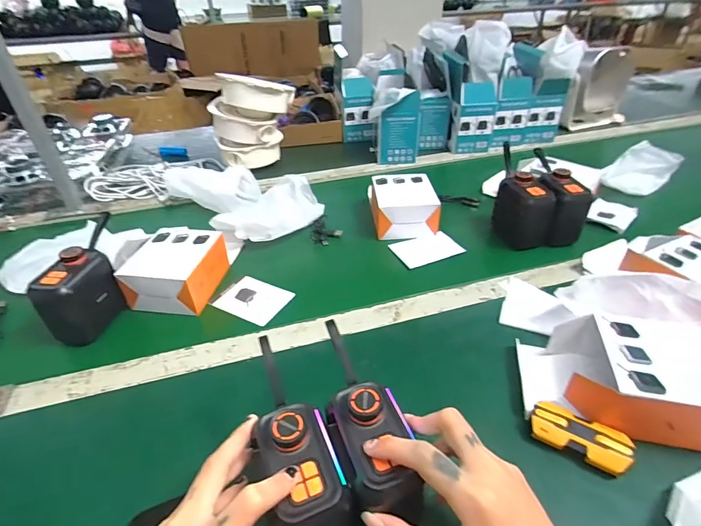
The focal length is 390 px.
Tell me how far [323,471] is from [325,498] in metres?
0.02

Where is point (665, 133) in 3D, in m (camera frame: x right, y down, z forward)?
(0.816, -0.335, 1.010)

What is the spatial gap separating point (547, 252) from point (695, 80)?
4.571 ft

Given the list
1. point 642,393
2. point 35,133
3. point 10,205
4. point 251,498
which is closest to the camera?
point 251,498

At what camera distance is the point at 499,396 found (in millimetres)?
393

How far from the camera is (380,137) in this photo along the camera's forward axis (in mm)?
859

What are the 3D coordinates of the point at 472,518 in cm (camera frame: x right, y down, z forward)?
(6.9, 14.4, 21.9)

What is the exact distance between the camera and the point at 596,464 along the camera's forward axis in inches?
12.98

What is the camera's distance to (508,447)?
1.175 ft

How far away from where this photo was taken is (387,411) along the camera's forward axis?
28.9 cm

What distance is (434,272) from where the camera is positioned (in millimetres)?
725

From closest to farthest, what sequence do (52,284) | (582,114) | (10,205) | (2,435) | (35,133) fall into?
(2,435) → (52,284) → (35,133) → (10,205) → (582,114)

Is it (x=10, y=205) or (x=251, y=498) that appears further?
(x=10, y=205)

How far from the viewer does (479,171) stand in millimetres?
959

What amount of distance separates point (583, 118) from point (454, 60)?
20.84 inches

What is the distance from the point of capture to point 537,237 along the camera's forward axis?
0.62m

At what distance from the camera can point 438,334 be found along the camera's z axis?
1.573 ft

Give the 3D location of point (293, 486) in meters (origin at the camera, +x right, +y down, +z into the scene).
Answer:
(-0.036, 0.140, 0.245)

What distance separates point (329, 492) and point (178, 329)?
1.228 feet

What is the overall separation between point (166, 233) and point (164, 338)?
15.1 centimetres

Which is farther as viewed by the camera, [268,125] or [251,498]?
[268,125]

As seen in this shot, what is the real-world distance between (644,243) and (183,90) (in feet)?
7.09

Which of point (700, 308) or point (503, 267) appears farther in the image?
point (503, 267)
